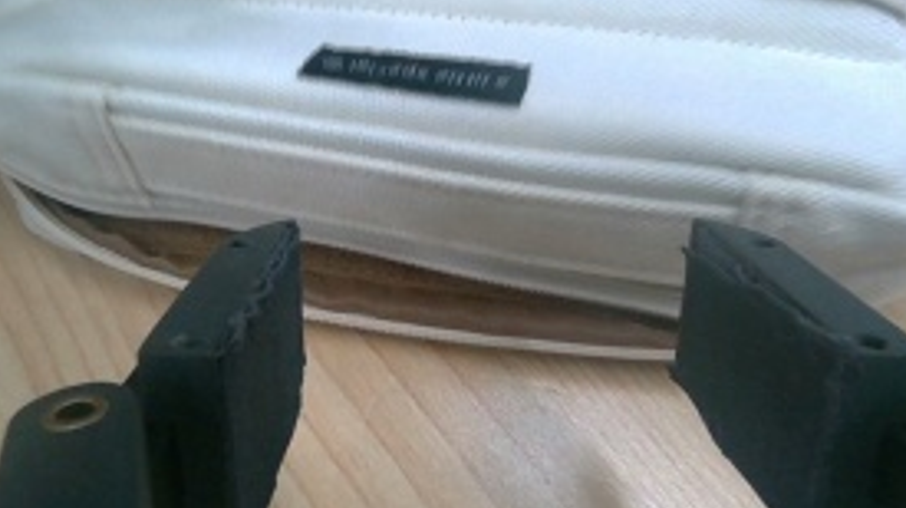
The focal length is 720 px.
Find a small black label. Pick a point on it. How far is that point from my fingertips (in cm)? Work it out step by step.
Where the fingertips would meet: pixel (487, 272), depth ≈ 11.2 cm
Small black label: pixel (453, 77), depth ≈ 12.7 cm
Ahead = object depth − fingertip depth = 12.7 − 11.2 = 1.5 cm
Right of the fingertips ≈ -0.5 cm
Down from the fingertips ≈ -3.4 cm
Straight-line distance = √(ahead² + right² + down²) = √(1.5² + (-0.5)² + (-3.4)²) = 3.7 cm
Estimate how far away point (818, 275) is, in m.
0.082
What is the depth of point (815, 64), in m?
0.141
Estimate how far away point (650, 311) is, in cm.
14.3
